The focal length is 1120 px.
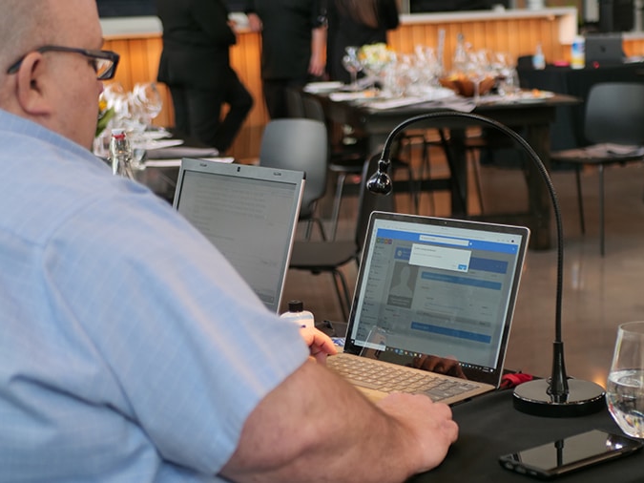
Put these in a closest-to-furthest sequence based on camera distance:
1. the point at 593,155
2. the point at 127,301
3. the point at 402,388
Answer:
the point at 127,301 < the point at 402,388 < the point at 593,155

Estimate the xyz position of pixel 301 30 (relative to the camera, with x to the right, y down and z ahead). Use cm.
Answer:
(-15, -149, 791)

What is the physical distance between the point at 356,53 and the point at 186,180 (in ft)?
17.7

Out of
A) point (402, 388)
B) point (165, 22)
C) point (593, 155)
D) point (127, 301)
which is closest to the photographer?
point (127, 301)

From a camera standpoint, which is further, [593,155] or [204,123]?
[204,123]

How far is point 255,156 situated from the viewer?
967 cm

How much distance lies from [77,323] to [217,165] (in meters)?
1.04

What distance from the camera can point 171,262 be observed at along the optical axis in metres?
1.11

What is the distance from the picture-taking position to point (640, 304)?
15.7 feet

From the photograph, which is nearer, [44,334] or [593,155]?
[44,334]

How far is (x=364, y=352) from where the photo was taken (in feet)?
6.00

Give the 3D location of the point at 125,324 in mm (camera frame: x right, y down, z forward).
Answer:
(-190, 80, 1093)

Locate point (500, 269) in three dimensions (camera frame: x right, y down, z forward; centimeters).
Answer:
(27, 4, 168)

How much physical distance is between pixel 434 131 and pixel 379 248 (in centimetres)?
864

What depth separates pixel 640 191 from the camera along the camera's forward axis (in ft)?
25.0

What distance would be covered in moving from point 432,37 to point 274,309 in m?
8.39

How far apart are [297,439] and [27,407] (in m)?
0.26

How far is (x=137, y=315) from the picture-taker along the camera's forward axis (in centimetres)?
109

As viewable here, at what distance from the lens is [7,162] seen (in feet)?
3.87

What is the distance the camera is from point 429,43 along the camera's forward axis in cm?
1005

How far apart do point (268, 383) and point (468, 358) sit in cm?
65

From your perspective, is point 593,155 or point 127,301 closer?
point 127,301

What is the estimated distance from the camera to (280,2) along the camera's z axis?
309 inches
